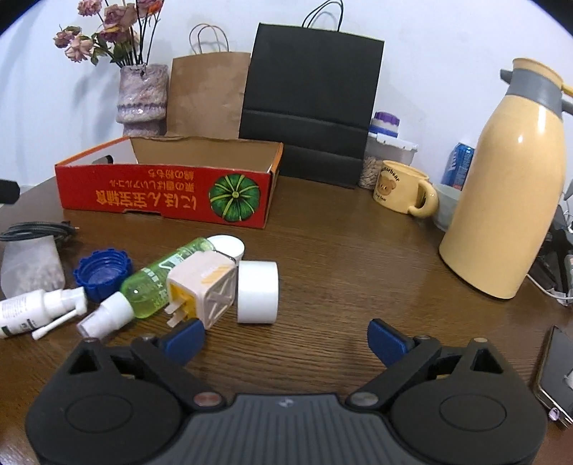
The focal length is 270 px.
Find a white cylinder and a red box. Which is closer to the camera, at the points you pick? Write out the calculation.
White cylinder: pixel (257, 292), depth ~ 17.0 cm
Red box: pixel (164, 195), depth ~ 29.2 cm
Comparison: 17.0 < 29.2
Answer: white cylinder
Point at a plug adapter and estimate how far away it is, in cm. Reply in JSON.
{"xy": [202, 290], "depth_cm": 16.0}
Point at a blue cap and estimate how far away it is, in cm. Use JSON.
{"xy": [101, 274], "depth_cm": 19.3}
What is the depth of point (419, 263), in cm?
31.2
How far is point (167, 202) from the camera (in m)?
0.298
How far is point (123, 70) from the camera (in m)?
0.417
